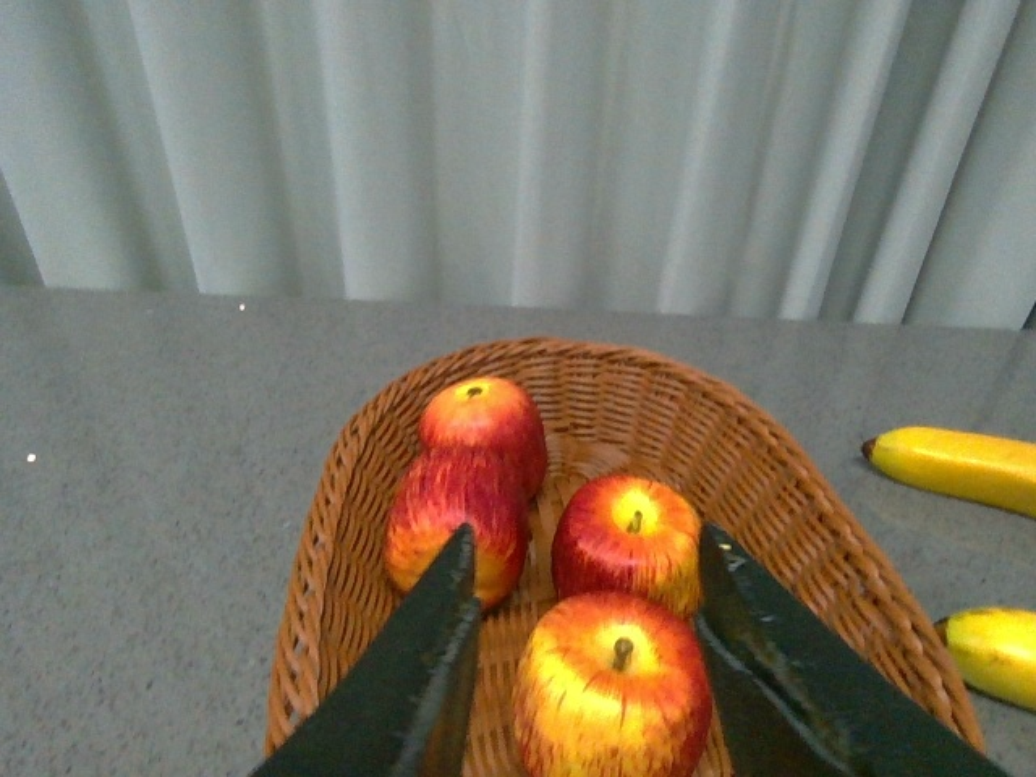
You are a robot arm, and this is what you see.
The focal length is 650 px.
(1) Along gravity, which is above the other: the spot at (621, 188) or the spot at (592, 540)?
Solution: spot at (621, 188)
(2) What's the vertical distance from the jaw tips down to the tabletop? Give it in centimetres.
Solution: 18.7
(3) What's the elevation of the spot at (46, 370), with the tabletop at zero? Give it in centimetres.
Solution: 0.0
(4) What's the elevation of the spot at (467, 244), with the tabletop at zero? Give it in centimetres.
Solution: 5.5
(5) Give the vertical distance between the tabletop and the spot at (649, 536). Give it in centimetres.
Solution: 7.1
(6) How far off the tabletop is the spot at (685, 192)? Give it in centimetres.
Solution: 11.8
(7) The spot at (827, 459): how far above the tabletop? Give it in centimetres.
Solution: 0.0
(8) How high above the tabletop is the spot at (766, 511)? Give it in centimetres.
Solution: 4.3
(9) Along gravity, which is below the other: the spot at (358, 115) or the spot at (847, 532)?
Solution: spot at (847, 532)
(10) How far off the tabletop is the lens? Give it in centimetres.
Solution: 25.9
